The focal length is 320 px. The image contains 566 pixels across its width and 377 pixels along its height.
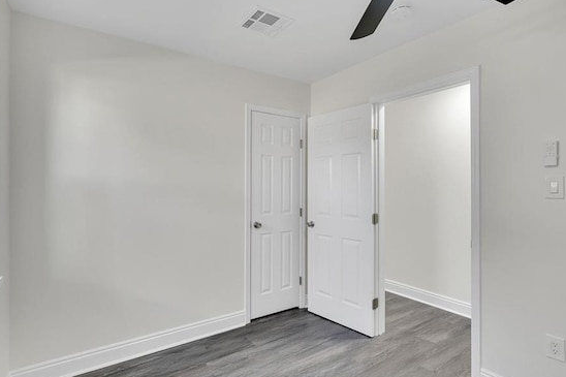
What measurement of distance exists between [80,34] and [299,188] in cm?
229

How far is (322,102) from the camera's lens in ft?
11.3

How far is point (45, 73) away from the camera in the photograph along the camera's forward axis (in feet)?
7.14

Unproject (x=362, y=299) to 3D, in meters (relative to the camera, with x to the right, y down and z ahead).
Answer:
(0.70, 0.99, 2.87)

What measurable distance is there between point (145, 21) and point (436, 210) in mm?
3341

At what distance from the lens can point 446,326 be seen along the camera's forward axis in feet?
9.93

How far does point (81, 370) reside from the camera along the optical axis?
2250mm

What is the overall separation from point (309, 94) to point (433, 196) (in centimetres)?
182

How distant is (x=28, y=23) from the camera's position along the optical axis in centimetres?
211

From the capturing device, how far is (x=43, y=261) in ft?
7.06

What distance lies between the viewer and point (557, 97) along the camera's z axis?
1.79 m

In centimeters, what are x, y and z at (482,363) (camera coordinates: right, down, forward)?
(129, 113, 208)

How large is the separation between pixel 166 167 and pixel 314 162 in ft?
4.83

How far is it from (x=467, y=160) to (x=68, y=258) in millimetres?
3692

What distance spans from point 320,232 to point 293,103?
55.2 inches

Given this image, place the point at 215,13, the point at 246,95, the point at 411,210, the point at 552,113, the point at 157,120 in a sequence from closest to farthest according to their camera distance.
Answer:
the point at 552,113 < the point at 215,13 < the point at 157,120 < the point at 246,95 < the point at 411,210

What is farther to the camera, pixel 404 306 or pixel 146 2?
pixel 404 306

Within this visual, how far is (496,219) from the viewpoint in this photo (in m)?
2.03

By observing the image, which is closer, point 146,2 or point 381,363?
point 146,2

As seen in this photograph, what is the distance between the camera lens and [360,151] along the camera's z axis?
2884 millimetres

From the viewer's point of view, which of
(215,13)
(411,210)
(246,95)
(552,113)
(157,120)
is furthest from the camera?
(411,210)

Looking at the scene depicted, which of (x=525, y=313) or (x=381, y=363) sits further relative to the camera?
(x=381, y=363)

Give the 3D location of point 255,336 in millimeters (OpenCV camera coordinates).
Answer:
(-242, 1306, 2840)
